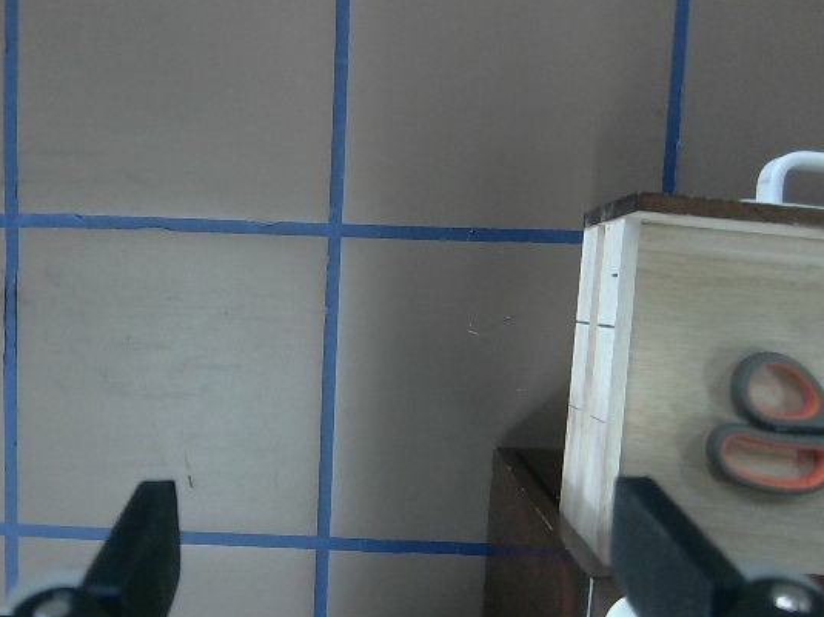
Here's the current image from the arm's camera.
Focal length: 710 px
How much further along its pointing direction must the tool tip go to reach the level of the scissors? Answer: Roughly 0.227 m.
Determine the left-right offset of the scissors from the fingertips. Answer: Probably 0.230 m to the right.
